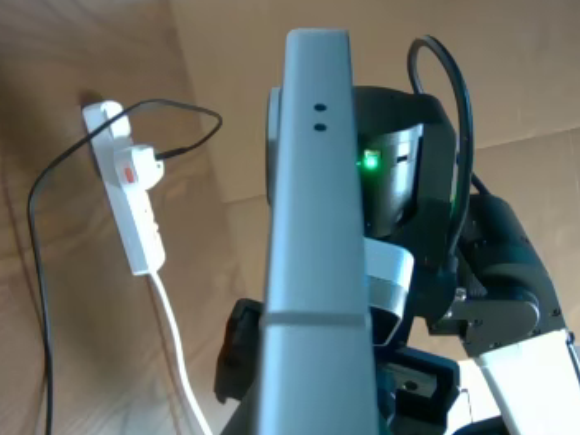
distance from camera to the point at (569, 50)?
0.882 m.

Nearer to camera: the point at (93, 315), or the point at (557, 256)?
The point at (93, 315).

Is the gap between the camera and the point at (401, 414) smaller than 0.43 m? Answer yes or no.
Yes.

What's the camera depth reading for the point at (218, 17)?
0.983 m.

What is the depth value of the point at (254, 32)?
0.974 m.

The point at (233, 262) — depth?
1.052 m.

